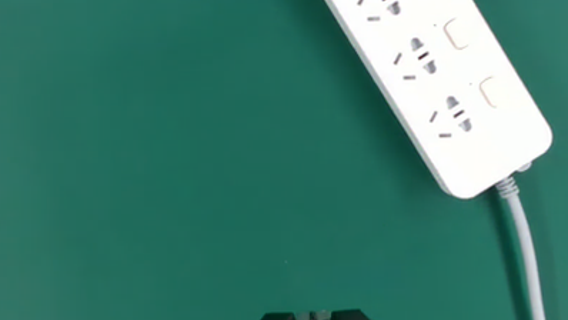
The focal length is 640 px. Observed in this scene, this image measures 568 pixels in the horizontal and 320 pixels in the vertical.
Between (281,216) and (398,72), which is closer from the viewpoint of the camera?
(398,72)

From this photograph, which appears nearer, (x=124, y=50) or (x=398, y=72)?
(x=398, y=72)

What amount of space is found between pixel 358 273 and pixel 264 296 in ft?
0.21

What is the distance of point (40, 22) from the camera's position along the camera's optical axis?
42.6cm

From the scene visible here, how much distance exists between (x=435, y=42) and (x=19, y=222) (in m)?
0.29

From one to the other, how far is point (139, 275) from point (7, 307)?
8.9cm

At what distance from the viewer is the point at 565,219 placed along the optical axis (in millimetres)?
427

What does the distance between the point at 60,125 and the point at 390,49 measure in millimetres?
219

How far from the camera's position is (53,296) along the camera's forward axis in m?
0.44

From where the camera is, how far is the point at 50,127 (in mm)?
432

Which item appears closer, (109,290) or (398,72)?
(398,72)

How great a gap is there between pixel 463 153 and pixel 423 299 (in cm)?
10.6

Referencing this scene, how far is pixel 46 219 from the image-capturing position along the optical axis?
0.44 m

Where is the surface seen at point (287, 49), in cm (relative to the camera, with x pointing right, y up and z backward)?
(0.2, 7.3, -42.3)

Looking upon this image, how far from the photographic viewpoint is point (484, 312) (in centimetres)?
43.3

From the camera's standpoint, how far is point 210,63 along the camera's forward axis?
425 mm

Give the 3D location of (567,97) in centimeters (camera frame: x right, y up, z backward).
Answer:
(18.9, 4.1, -42.0)

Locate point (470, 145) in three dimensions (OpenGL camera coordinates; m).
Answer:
(0.117, 0.009, -0.399)

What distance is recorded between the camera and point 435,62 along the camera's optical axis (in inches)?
15.57

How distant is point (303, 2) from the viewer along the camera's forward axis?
16.56 inches

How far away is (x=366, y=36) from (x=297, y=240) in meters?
0.14
